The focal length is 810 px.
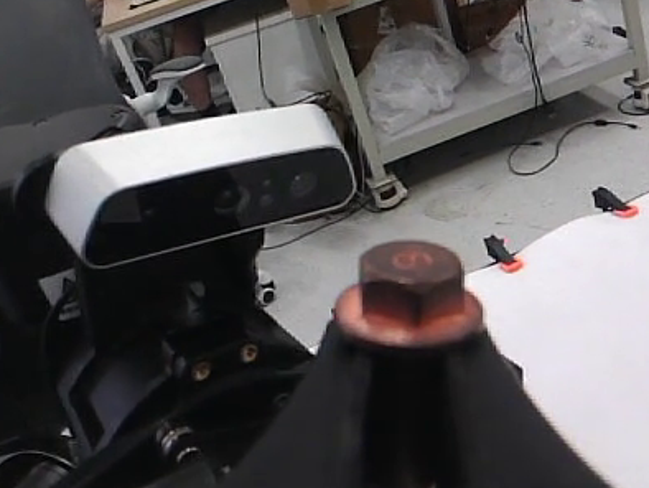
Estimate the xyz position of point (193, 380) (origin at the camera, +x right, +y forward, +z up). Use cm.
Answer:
(-2.7, 17.8, -2.8)

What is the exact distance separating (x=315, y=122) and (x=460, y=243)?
6.336 feet

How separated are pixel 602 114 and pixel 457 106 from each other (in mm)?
462

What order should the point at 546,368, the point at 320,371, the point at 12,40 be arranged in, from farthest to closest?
the point at 12,40 > the point at 546,368 > the point at 320,371

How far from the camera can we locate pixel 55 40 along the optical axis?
91.10 inches

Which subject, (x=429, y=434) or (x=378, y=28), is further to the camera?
(x=378, y=28)

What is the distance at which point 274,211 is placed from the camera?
0.176 meters

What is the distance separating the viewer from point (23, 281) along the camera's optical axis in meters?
0.230

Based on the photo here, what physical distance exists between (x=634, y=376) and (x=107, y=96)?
2.060 m

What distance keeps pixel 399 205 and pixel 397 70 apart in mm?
408

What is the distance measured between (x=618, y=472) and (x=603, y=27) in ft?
6.935

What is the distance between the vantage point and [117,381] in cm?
18.7

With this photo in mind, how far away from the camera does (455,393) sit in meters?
0.095

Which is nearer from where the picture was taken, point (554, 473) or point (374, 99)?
point (554, 473)

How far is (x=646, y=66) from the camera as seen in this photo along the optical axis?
2318 millimetres

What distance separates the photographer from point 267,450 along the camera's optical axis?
0.275ft

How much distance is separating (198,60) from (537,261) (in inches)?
81.35

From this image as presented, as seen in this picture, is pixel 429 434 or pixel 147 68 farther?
pixel 147 68

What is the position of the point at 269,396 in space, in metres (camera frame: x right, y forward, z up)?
(-0.011, 0.180, -0.032)

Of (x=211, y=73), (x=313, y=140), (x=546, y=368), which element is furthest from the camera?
(x=211, y=73)

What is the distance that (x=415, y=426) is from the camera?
10.4 centimetres

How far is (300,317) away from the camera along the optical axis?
2069 millimetres

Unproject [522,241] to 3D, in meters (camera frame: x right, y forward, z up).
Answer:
(0.493, 1.977, 0.004)
